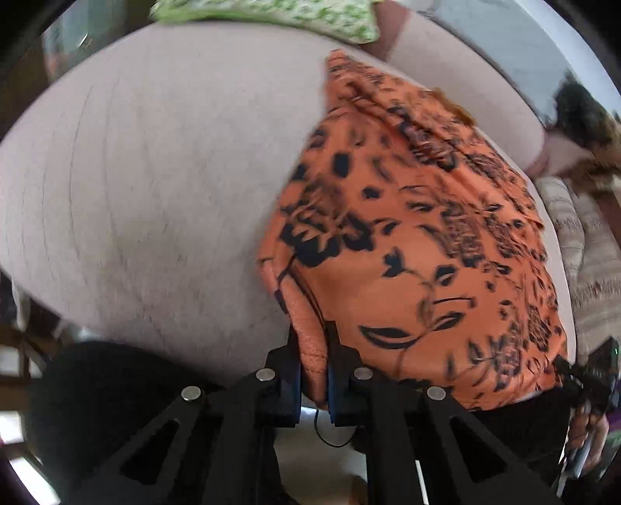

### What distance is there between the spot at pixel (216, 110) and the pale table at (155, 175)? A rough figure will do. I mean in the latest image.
0.09 m

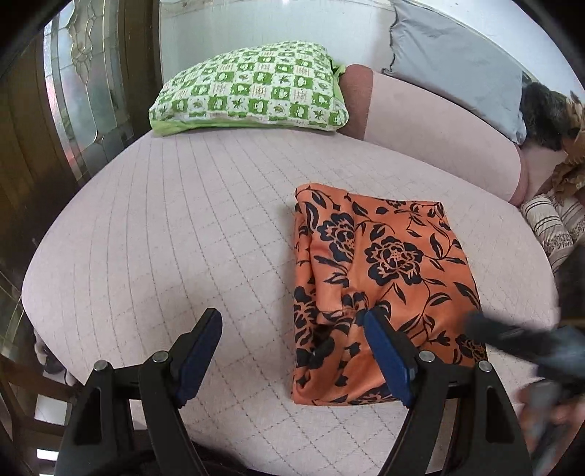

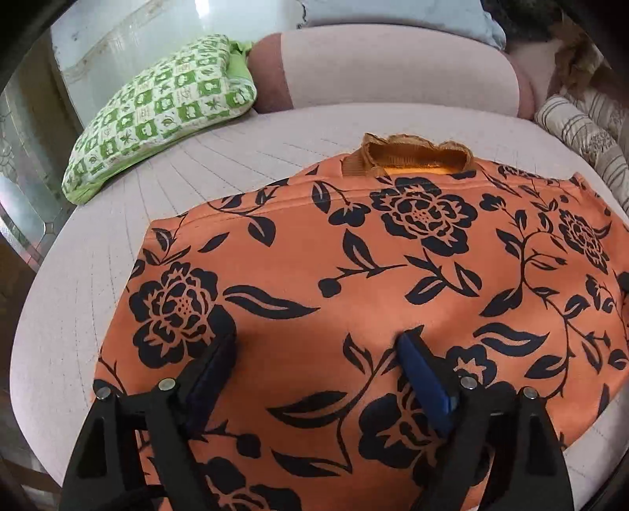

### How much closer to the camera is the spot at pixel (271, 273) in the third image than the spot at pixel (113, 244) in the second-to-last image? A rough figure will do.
0.12 m

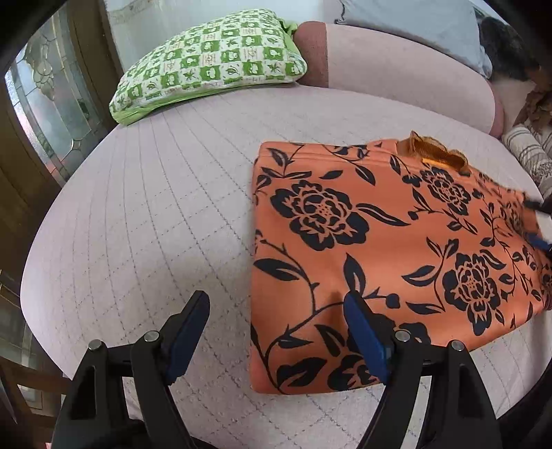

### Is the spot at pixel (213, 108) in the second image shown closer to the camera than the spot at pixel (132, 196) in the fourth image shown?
no

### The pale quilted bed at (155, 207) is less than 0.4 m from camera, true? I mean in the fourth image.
yes

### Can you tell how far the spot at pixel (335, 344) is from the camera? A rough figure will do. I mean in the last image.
0.11 m

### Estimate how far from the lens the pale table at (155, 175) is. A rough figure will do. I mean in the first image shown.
0.13 m

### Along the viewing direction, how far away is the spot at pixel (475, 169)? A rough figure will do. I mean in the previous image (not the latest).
0.18 m

